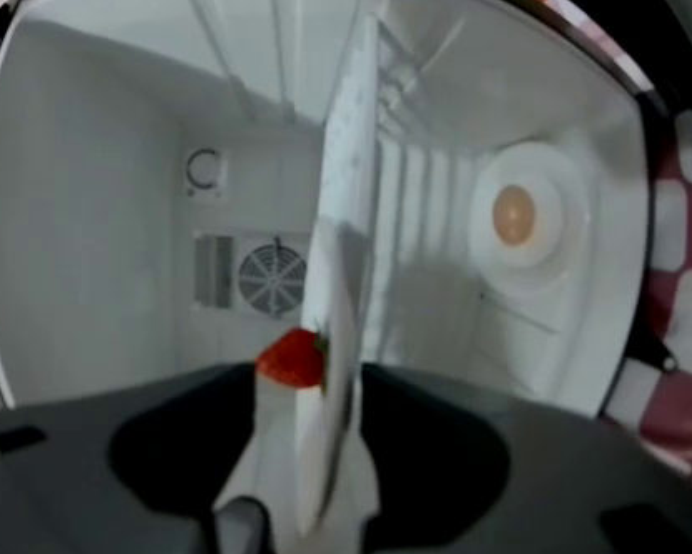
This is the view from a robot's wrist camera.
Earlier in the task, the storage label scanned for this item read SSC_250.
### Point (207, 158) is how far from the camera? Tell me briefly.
About 23.0 cm from the camera.

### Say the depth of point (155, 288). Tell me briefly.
Around 22.2 cm.

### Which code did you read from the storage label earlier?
The storage label read SSC_250.

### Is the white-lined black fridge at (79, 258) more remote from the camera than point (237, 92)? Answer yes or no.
No

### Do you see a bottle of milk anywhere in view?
No, there's no milk bottle.

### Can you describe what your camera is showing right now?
My dark gripper is at an open white-lined mini fridge, with a red strawberry by its fingers, a fan grille at the back and a brown egg-like object on a round white holder to the right.

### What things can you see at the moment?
Strawberry, open fridge, fan grille, egg-like object, round white holder, red-and-white checked cloth, gripper fingers

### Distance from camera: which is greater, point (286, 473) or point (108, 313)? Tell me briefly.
point (286, 473)

